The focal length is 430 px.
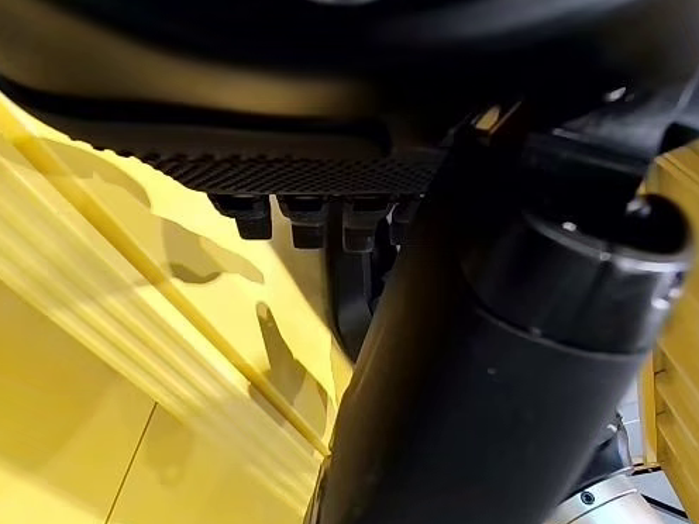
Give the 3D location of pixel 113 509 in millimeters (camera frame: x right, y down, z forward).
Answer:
(-304, 319, 536)

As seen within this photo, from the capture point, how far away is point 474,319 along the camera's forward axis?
0.062m

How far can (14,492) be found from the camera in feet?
1.506

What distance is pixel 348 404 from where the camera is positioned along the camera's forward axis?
86mm

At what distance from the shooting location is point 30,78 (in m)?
0.063

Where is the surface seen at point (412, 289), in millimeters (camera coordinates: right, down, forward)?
(10, 4, 68)

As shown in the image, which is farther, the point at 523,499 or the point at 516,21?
the point at 523,499

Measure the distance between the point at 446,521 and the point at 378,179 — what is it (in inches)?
2.48

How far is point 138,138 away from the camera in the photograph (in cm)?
7.2

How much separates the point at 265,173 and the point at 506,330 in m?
0.050

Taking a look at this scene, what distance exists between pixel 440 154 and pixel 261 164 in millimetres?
31

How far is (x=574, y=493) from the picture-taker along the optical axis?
239 millimetres

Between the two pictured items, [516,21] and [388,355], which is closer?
[516,21]

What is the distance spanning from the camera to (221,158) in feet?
0.245

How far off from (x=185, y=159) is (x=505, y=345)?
6.4cm

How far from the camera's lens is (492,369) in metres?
0.065

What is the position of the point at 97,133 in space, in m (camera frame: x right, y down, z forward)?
(-0.043, -0.022, 0.072)

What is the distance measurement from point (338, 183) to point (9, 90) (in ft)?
0.184

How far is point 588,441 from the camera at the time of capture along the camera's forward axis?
2.71 inches
